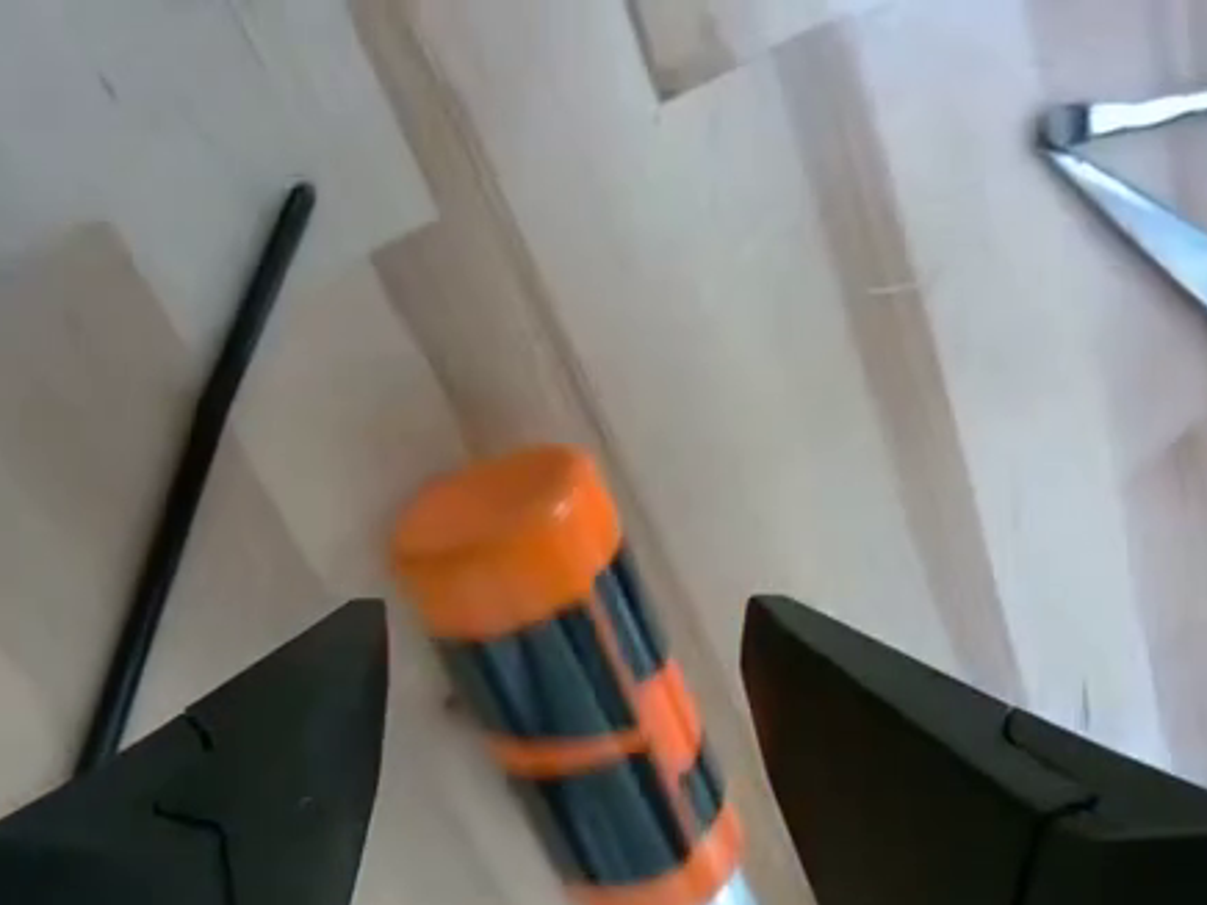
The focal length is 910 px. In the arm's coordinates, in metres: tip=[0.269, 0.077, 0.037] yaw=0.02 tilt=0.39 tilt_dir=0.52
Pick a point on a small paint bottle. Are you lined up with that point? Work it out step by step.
Small paint bottle: pixel (577, 704)
Where the gripper would land: (524, 597)
Offset right in the image ≈ 0.008 m
Offset up in the image ≈ -0.017 m
Image right, in the arm's axes = (cos(yaw), sin(yaw)) = (cos(0.02), sin(0.02)) = (1.000, 0.020)
Image up, in the arm's axes = (-sin(yaw), cos(yaw)) = (-0.020, 1.000)
Move = offset right × image right + offset up × image up = 0.008 × (1.000, 0.020) + (-0.017) × (-0.020, 1.000) = (0.008, -0.017) m
New position = tip + move = (0.269, 0.077) + (0.008, -0.017) = (0.277, 0.060) m
Distance to move = √(0.008² + (-0.017)²) = 0.019 m
Lined up (within 0.02 m)? 0.019 < 0.02, so yes
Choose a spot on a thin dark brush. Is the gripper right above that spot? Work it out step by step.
Thin dark brush: pixel (189, 482)
Where the gripper would land: (524, 597)
Offset right in the image ≈ -0.045 m
Offset up in the image ≈ 0.015 m
Image right, in the arm's axes = (cos(yaw), sin(yaw)) = (cos(0.02), sin(0.02)) = (1.000, 0.020)
Image up, in the arm's axes = (-sin(yaw), cos(yaw)) = (-0.020, 1.000)
Move = offset right × image right + offset up × image up = -0.045 × (1.000, 0.020) + 0.015 × (-0.020, 1.000) = (-0.045, 0.014) m
New position = tip + move = (0.269, 0.077) + (-0.045, 0.014) = (0.224, 0.091) m
Distance to move = √((-0.045)² + 0.014²) = 0.047 m
Lined up (within 0.02 m)? 0.047 ≥ 0.02, so no
